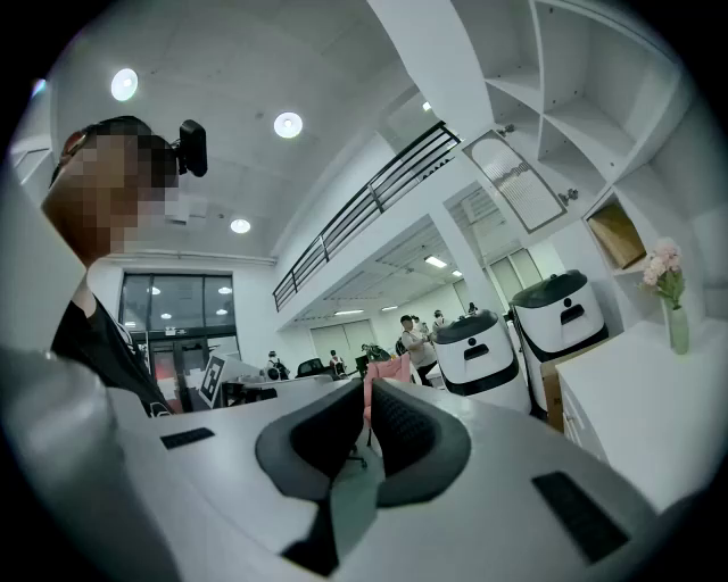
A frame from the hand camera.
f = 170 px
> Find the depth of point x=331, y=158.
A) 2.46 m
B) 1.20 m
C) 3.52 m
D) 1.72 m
C
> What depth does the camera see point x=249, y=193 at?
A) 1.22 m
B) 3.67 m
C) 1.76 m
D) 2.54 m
B
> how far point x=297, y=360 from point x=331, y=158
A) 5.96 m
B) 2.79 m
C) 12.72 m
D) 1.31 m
A
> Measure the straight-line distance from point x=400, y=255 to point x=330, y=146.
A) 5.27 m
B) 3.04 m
B
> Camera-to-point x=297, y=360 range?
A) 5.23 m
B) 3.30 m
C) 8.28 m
A
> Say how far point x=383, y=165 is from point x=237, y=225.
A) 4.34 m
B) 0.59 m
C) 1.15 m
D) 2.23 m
A
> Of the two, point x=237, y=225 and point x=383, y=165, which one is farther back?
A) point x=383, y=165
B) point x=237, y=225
B
